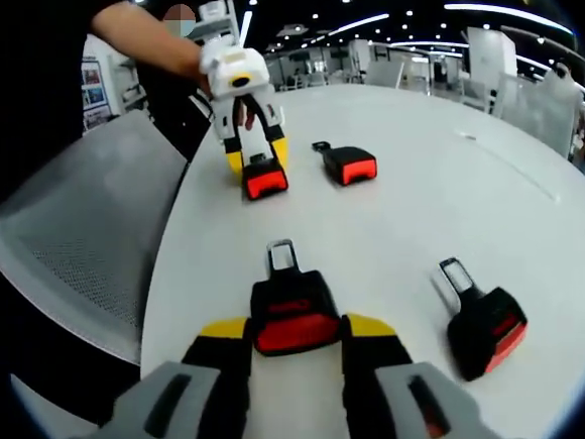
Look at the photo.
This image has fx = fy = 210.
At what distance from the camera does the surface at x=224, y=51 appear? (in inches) 7.3 inches
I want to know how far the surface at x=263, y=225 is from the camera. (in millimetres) 212 millimetres
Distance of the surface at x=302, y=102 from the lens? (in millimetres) 837 millimetres
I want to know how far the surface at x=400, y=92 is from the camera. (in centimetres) 91.4 centimetres
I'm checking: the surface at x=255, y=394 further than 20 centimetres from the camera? no
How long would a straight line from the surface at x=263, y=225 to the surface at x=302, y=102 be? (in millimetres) 819 millimetres
